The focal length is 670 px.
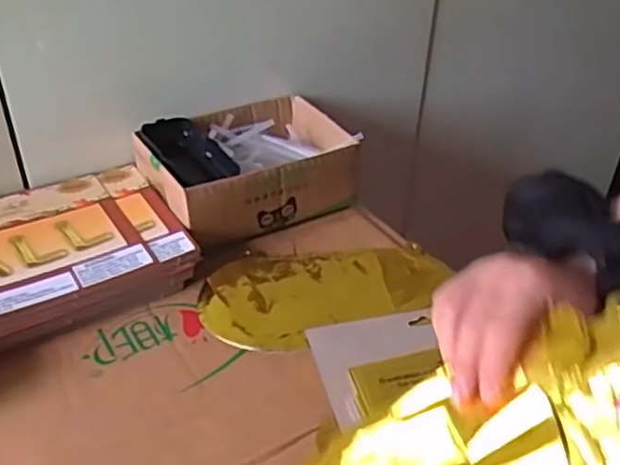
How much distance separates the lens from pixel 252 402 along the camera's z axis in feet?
1.599

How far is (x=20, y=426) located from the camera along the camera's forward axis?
473 mm

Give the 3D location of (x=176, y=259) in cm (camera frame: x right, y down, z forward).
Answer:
(-11.2, 2.2, 57.6)

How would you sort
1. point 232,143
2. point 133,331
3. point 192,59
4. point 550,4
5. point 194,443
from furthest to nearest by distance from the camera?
point 550,4, point 192,59, point 232,143, point 133,331, point 194,443

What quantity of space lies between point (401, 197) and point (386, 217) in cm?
4.3

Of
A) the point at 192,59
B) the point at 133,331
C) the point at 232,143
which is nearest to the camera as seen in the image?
the point at 133,331

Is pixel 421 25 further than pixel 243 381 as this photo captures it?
Yes

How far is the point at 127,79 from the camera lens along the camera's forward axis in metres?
0.741

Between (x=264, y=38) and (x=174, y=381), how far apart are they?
0.436m

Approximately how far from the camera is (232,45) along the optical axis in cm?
77.7

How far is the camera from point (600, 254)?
0.381 m

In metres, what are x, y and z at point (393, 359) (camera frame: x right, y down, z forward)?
(0.063, 0.096, 0.506)

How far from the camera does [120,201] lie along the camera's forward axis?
0.644 metres

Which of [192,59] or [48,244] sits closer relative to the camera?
[48,244]

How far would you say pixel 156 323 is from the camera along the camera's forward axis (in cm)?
55.7

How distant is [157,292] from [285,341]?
0.403 ft

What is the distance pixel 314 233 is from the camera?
0.662m

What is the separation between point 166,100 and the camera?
0.767 meters

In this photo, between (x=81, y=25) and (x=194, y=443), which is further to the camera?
(x=81, y=25)

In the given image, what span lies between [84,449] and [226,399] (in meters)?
0.098

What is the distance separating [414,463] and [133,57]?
1.772 feet

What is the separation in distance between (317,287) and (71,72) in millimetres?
346

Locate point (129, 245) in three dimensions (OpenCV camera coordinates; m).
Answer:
(-0.154, 0.011, 0.585)
